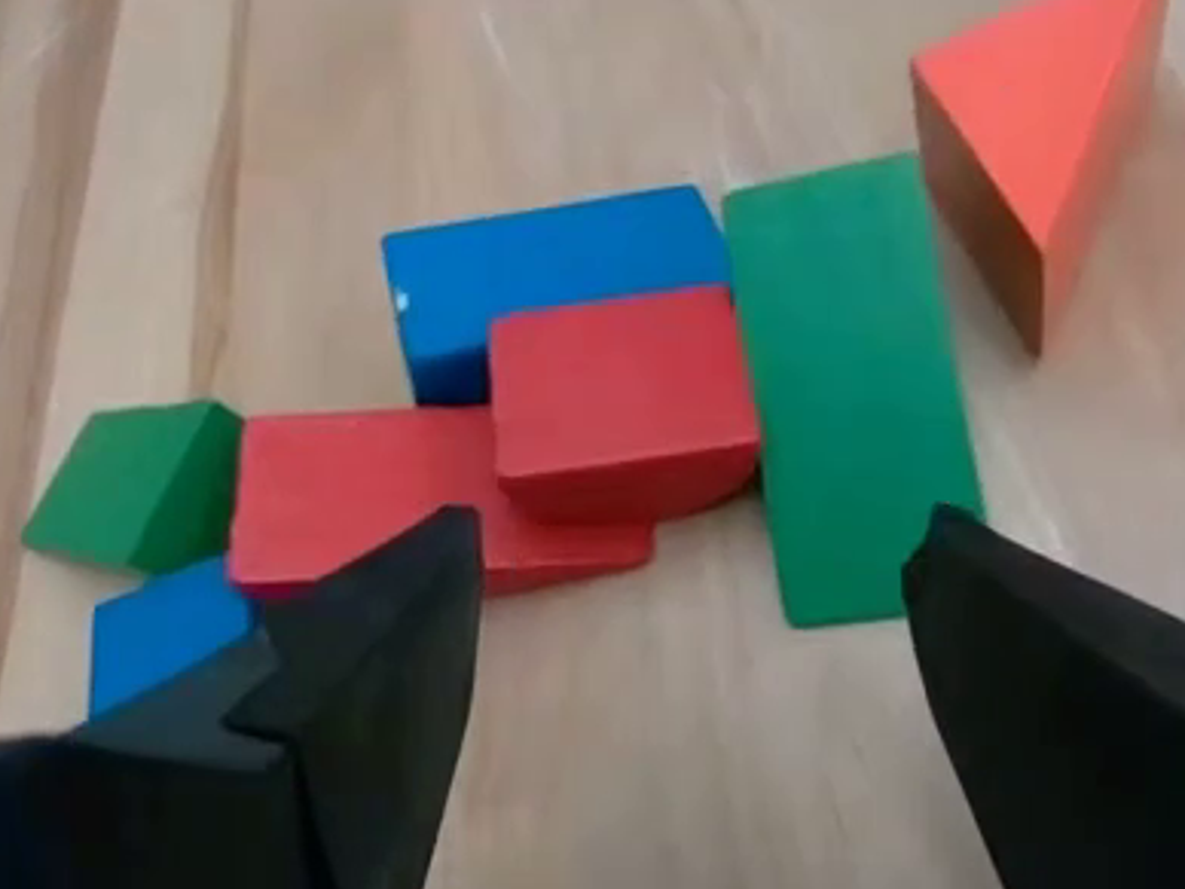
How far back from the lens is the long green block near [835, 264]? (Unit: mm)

146 millimeters.

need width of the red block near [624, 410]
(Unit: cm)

3.8 centimeters.

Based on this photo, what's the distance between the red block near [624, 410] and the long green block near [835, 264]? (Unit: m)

0.038 meters.

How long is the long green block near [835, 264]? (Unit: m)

0.065 meters.

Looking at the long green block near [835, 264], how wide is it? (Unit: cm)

2.8 centimeters.

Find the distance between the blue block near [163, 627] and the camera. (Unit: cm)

15.5 centimeters.

